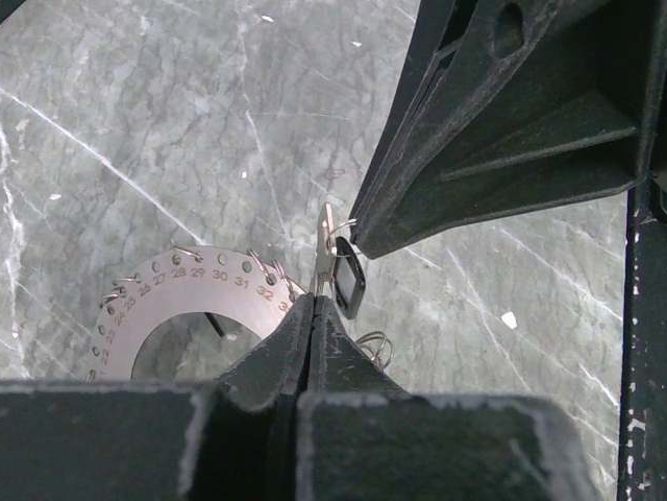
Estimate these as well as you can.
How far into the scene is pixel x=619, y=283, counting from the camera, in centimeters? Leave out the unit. 28.4
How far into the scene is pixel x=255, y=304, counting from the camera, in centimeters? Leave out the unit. 17.1
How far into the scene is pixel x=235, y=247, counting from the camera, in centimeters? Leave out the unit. 26.0
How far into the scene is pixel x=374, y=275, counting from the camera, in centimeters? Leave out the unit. 26.5
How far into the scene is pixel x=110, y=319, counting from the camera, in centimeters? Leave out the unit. 18.7
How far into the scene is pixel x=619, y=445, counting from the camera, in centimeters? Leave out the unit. 24.7
